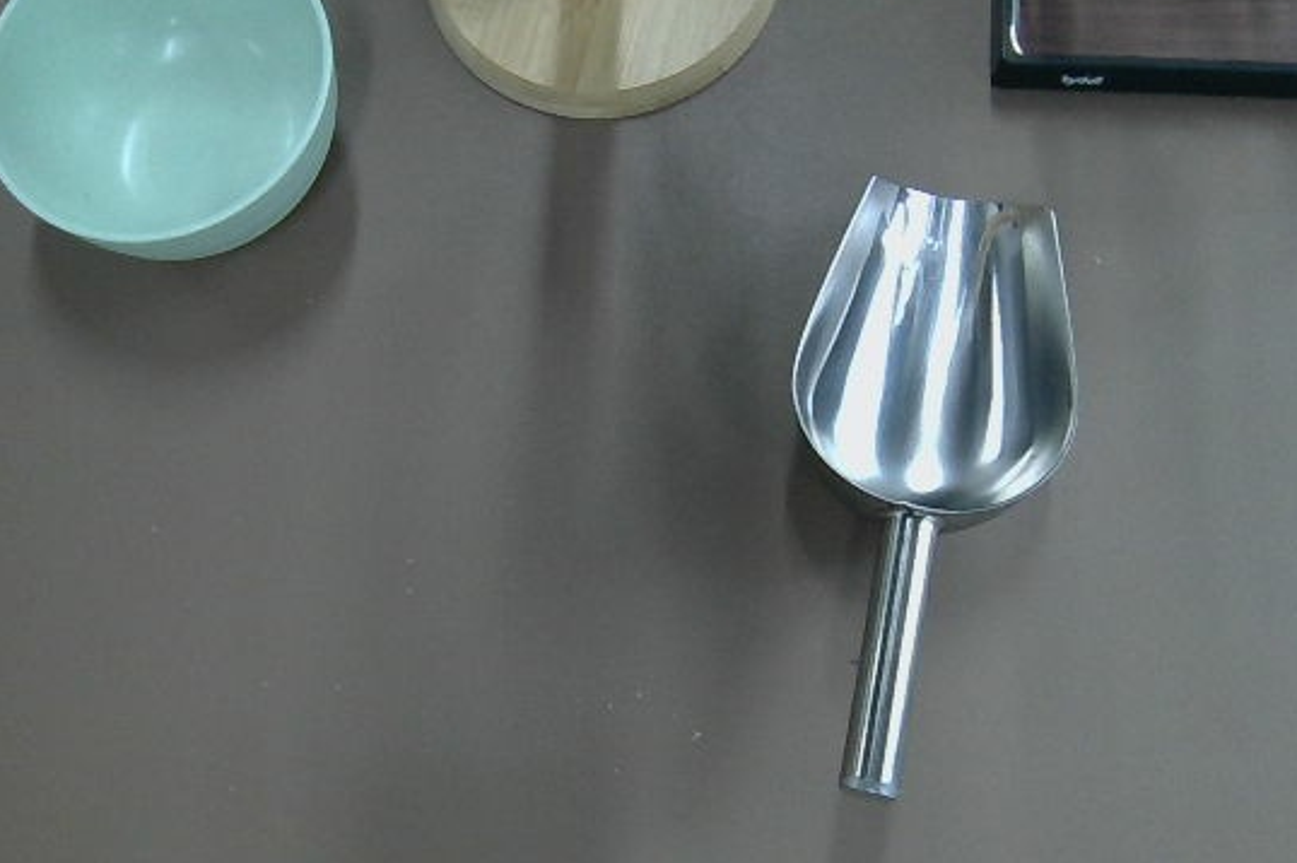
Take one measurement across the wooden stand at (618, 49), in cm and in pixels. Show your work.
Physical size ≈ 11.9 cm
Edge pixels: (454, 49), (746, 49)
Size in pixels = 746 − 454 = 292 px
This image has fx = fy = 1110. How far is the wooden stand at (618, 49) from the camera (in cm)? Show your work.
Distance = focal length × physical size / size in pixels = 1110 × 11.9 / 292 = 45.2 cm
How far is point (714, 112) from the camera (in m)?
0.453
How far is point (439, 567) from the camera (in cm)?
42.2
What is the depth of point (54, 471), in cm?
44.0
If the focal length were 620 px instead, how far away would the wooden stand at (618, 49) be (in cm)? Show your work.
Distance = focal length × physical size / size in pixels = 620 × 11.9 / 292 = 25.3 cm
